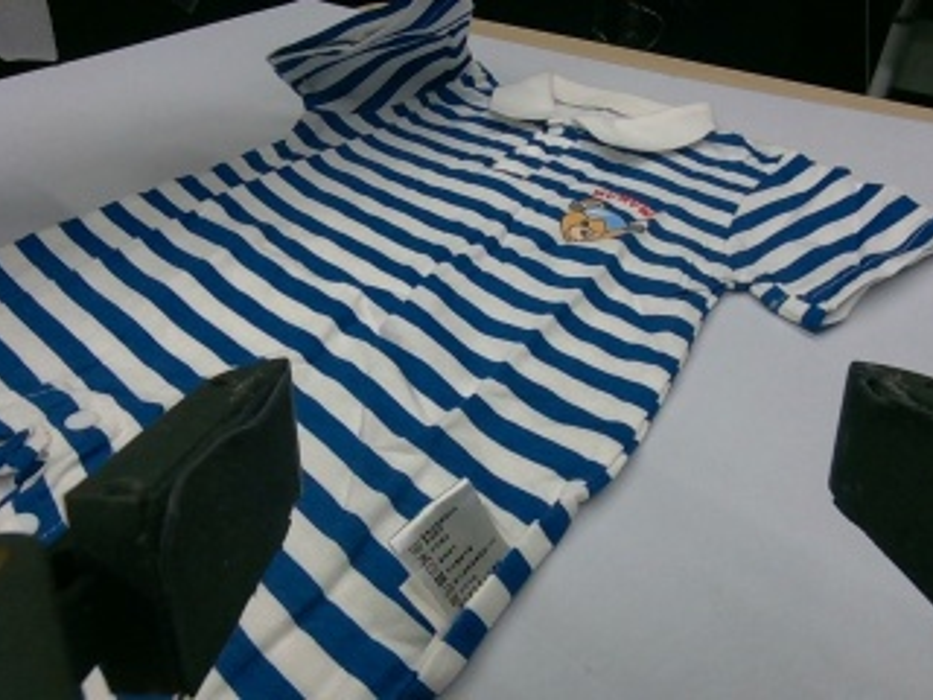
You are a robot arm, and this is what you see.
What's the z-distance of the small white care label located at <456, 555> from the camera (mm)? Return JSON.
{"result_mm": 154}

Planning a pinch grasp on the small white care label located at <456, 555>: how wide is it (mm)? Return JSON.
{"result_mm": 26}

